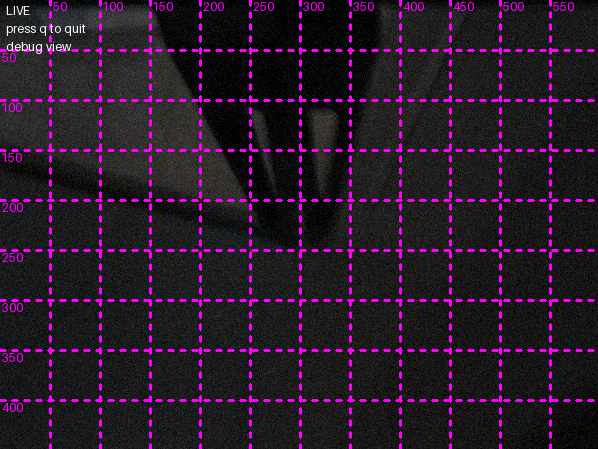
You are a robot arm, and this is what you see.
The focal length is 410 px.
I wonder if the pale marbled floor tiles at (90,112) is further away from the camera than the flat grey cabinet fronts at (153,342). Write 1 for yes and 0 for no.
1

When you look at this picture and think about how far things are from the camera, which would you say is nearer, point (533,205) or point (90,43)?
point (533,205)

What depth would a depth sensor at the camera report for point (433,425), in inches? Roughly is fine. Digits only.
9

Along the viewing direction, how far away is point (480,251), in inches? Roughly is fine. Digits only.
9

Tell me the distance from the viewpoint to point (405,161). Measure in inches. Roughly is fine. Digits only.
16

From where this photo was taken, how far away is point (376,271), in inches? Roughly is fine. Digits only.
16

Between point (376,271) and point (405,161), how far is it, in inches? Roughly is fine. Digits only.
5

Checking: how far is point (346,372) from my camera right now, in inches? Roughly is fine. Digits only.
16

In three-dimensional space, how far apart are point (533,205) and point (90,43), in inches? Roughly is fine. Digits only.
36

